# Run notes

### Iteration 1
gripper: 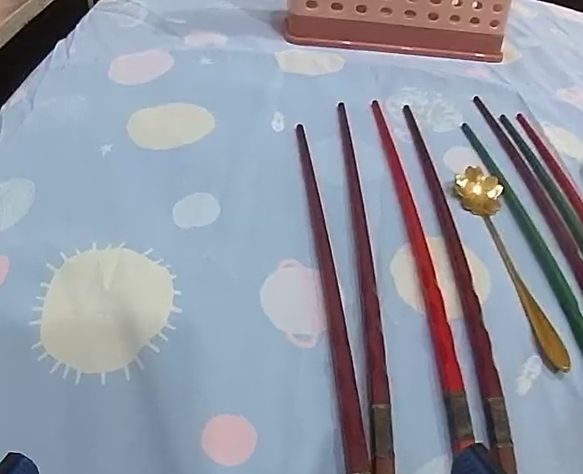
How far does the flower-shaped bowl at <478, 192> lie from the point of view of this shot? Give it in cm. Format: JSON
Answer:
{"value_cm": 25}

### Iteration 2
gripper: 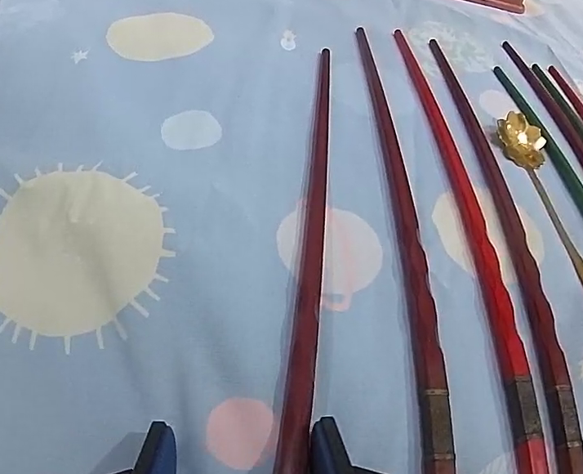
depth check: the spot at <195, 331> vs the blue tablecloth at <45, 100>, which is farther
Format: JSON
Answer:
{"value": "blue tablecloth at <45, 100>"}

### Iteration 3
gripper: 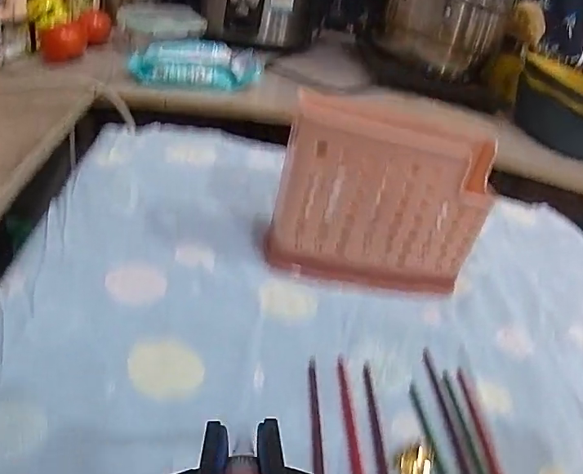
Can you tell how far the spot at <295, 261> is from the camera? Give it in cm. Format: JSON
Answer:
{"value_cm": 43}

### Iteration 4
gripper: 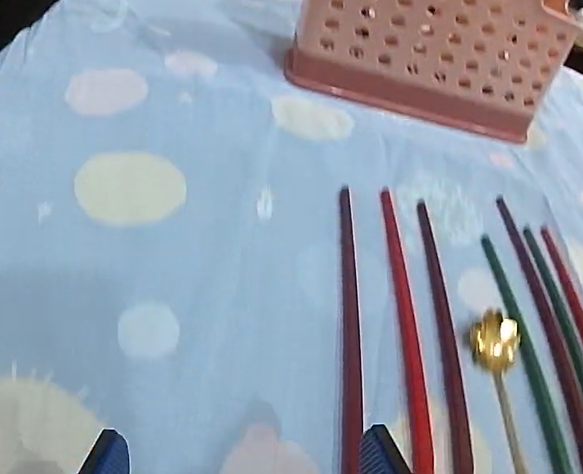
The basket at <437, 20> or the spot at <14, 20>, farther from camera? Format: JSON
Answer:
{"value": "spot at <14, 20>"}
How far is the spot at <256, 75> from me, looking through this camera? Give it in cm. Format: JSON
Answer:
{"value_cm": 32}
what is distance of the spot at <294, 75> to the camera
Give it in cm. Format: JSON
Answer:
{"value_cm": 32}
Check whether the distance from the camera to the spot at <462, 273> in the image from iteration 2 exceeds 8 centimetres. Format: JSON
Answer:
{"value": true}

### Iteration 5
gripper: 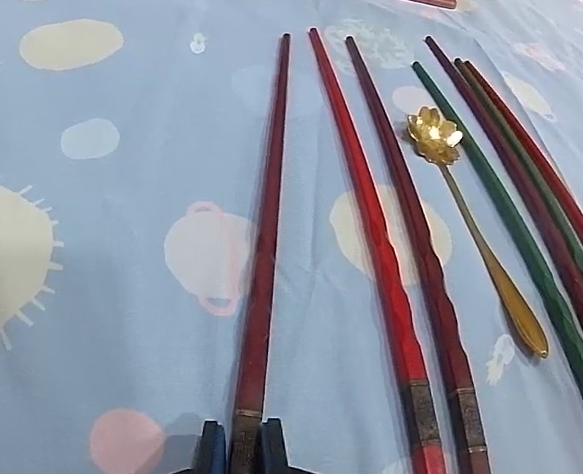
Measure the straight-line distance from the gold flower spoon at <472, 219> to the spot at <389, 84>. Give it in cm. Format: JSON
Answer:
{"value_cm": 9}

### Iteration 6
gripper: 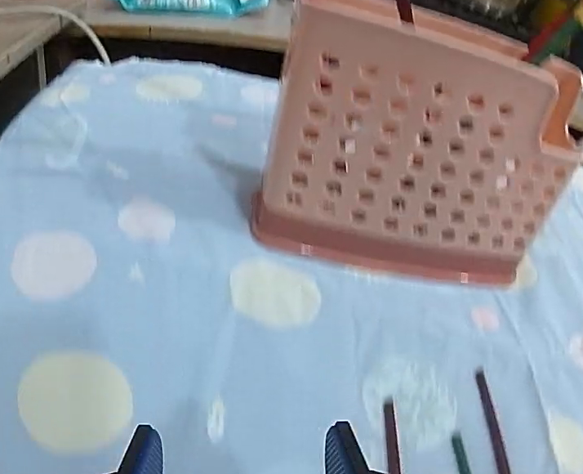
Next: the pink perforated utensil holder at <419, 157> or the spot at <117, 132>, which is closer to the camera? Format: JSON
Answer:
{"value": "pink perforated utensil holder at <419, 157>"}
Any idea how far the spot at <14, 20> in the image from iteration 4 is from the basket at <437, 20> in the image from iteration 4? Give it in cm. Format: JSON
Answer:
{"value_cm": 35}
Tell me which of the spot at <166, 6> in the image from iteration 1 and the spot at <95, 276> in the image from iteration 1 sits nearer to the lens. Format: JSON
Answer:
{"value": "spot at <95, 276> in the image from iteration 1"}
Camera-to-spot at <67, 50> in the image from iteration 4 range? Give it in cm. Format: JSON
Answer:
{"value_cm": 31}
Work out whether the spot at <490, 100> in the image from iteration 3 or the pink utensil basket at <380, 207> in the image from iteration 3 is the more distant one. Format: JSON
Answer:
{"value": "spot at <490, 100> in the image from iteration 3"}
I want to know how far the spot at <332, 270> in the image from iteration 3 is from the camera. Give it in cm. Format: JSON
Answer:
{"value_cm": 44}
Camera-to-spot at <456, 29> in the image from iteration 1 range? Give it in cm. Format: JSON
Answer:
{"value_cm": 37}
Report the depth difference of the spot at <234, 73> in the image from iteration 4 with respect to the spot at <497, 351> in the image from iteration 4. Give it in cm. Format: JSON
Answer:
{"value_cm": 12}
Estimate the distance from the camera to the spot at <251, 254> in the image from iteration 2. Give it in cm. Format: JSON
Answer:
{"value_cm": 15}
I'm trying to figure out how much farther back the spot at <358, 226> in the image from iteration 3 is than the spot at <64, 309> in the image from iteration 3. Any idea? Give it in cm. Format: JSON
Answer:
{"value_cm": 7}
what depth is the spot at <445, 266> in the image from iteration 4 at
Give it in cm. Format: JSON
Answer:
{"value_cm": 23}
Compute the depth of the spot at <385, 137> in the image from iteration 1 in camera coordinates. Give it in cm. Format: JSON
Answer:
{"value_cm": 28}
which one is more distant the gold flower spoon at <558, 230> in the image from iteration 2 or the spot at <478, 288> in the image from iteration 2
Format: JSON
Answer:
{"value": "gold flower spoon at <558, 230> in the image from iteration 2"}
